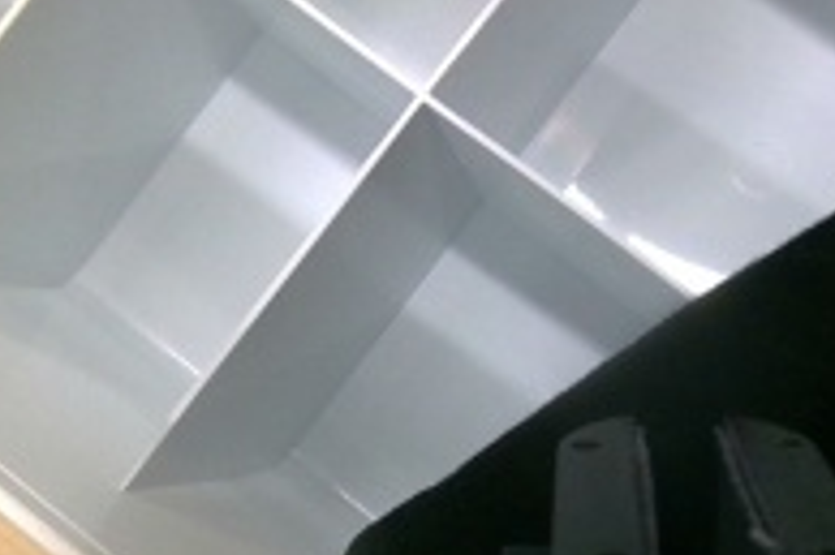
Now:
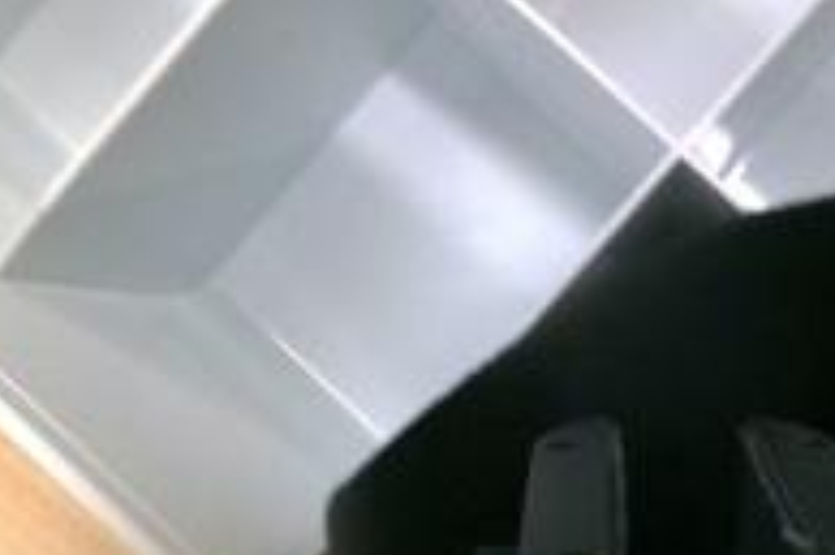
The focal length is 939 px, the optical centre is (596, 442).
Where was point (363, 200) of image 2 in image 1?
[413, 348]
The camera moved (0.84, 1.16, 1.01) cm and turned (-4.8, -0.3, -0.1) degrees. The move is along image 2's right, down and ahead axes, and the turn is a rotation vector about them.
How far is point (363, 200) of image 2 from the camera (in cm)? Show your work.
Match in image 1: (413, 348)
Lens distortion: small
With the camera's turn undone = (413, 348) rotated by (4.8, 0.3, 0.1) degrees = (416, 268)
Disparity in y = 268 − 200 = 68 px
Pixels from centre = 268 − 442 = -174 px
Depth = (focal length × move down − pixels from centre × move ahead) ÷ disparity = (939 × 1.16 − (-174) × 1.01) ÷ 68 = (1089.24 − (-175.74)) ÷ 68 = 1264.98 ÷ 68 = 18.6 cm
